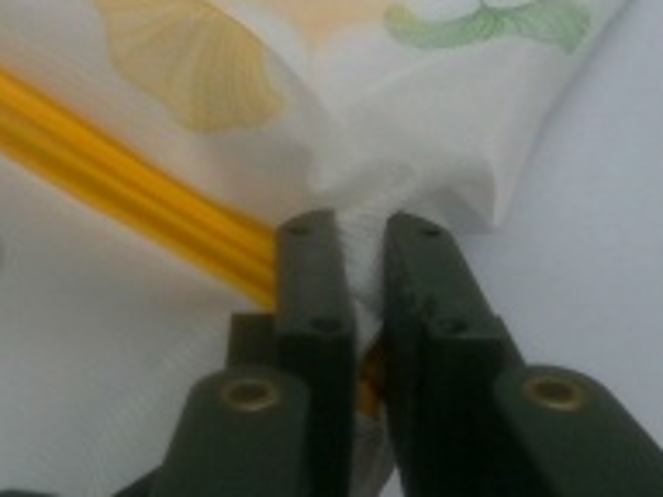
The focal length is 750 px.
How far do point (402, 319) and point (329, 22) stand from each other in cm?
12.6

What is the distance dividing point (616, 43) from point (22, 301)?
18.2 centimetres

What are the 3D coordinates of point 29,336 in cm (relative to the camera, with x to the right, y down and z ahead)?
(-5.0, 1.5, 12.2)

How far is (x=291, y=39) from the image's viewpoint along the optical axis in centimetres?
18.7

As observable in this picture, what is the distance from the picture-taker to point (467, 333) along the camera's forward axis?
78mm

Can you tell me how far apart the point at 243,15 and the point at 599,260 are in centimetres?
10.6

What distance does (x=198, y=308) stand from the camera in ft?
0.432

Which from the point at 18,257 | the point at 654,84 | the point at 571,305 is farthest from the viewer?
the point at 654,84

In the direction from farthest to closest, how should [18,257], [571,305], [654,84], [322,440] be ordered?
1. [654,84]
2. [571,305]
3. [18,257]
4. [322,440]

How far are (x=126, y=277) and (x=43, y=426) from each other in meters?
0.030

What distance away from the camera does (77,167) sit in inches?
5.23

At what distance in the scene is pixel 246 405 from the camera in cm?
6.9

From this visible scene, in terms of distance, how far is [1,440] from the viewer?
10.9 centimetres

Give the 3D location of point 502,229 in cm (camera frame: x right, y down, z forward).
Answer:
(4.0, -0.5, 17.9)

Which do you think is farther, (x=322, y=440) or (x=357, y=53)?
(x=357, y=53)

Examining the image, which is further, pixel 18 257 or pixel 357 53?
pixel 357 53

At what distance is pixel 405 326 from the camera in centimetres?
8.6

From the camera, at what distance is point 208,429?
0.065 m

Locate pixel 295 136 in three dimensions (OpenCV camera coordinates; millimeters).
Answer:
(-7, -20, 134)

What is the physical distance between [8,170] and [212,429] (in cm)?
9.1

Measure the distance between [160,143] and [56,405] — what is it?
5.0cm

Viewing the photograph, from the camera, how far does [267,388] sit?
2.80 inches
